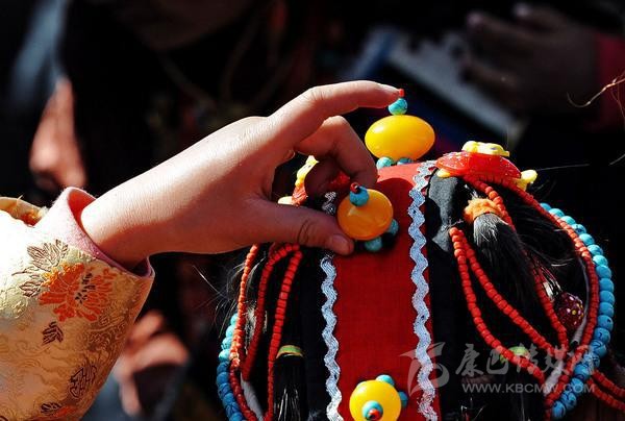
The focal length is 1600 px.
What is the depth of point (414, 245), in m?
0.736
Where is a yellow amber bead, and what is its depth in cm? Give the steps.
Pixel: (400, 138)
Edges: (365, 138), (433, 137)
Size in the image = sqrt((433 - 365)**2 + (138 - 137)**2) = 68 px
True size ~ 3.4 cm
Distance from the camera = focal length * true size / size in the image = 1600 * 3.4 / 68 = 80.0 cm
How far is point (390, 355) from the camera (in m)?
0.726
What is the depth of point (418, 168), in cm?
77.1
